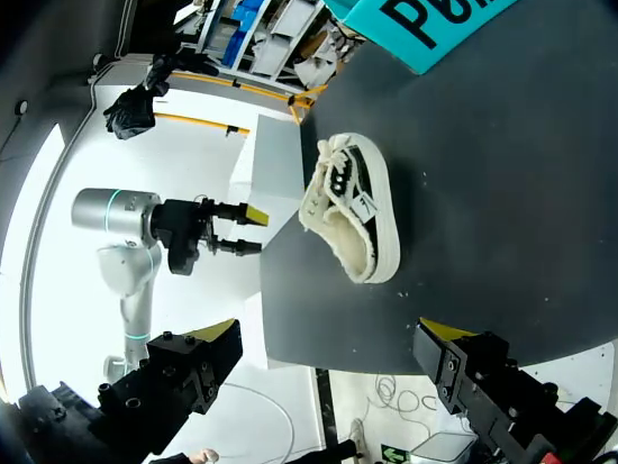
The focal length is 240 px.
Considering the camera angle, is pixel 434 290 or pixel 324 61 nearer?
pixel 434 290

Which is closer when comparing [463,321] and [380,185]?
[463,321]

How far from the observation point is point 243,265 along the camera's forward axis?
1.686m

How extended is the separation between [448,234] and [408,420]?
1.287 metres

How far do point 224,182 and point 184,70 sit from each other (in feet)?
3.648

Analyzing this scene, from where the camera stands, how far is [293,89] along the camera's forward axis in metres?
2.221

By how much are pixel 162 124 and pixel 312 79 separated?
5.184 ft

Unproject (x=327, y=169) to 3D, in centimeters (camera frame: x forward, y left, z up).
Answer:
(34.8, -2.7, 9.5)

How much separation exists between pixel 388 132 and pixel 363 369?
0.386 m

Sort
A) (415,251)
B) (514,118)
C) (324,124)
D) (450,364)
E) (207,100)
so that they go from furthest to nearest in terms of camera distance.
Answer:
(207,100), (324,124), (415,251), (514,118), (450,364)

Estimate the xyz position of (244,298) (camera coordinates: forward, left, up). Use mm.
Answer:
(1619, 470, -469)

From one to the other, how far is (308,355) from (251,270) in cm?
129.3

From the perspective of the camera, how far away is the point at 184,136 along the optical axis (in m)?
1.712

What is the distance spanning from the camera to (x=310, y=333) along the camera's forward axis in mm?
484

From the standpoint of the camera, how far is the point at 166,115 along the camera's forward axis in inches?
50.17

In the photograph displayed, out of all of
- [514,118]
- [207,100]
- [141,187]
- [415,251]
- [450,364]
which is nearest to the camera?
[450,364]

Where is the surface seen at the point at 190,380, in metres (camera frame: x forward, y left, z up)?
(0.063, 0.042, -0.050)

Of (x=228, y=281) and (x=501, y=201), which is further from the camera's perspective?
(x=228, y=281)

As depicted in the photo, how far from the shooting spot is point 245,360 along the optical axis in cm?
144.2

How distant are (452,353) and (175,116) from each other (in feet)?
5.826

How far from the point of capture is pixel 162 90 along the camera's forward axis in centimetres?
149.3

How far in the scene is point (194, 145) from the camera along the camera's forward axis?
1738mm

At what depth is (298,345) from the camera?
1.747 feet
